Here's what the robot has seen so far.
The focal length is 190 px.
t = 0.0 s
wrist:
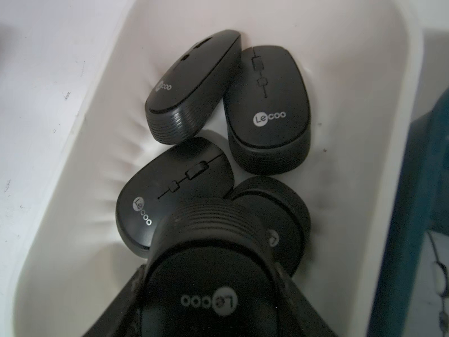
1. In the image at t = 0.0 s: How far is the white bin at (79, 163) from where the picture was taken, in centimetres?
11 centimetres
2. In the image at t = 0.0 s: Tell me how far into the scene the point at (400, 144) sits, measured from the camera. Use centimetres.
8 centimetres
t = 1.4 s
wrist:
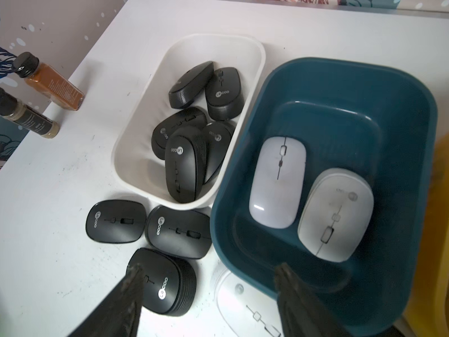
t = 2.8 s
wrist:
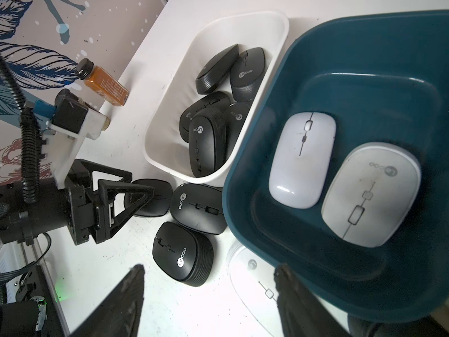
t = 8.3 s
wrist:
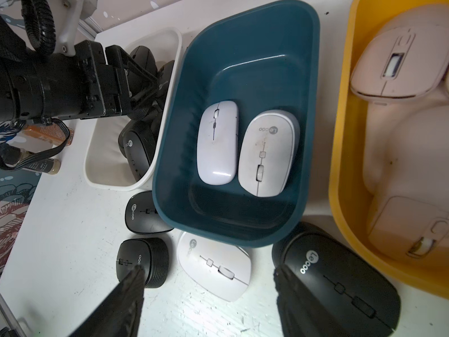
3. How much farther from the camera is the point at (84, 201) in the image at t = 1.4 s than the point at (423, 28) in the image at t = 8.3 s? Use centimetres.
15 centimetres
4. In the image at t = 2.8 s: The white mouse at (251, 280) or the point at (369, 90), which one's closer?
the white mouse at (251, 280)
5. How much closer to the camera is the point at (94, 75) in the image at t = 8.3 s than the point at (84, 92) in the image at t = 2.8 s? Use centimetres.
34 centimetres
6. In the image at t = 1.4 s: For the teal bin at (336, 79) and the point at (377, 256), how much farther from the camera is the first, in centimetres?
5 centimetres
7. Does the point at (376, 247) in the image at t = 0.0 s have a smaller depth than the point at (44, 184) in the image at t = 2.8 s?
yes
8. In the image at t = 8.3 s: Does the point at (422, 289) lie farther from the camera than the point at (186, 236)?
no
